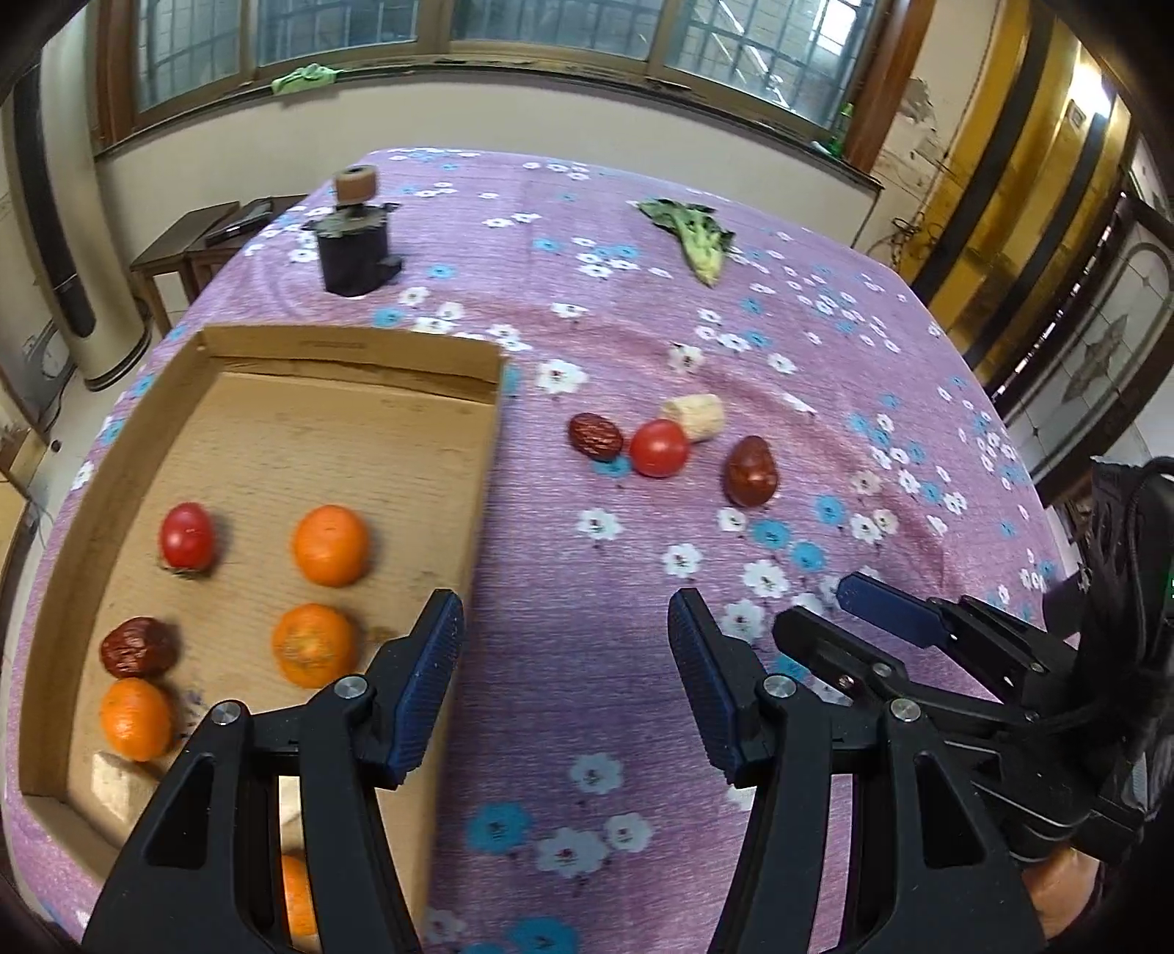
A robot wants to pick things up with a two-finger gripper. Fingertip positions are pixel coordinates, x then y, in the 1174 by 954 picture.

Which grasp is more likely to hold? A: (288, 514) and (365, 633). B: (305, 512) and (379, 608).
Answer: B

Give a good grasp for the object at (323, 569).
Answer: [[288, 592], [390, 523]]

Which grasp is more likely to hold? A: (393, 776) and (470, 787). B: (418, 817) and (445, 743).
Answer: A

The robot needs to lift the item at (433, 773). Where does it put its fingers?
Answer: [[387, 773], [476, 787]]

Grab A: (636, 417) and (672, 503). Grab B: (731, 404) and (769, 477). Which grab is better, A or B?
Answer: A

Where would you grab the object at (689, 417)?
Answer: [[635, 388], [693, 510]]

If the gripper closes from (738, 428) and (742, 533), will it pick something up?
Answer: Yes

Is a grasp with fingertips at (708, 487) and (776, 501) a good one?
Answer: Yes

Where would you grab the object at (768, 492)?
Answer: [[711, 456], [778, 505]]

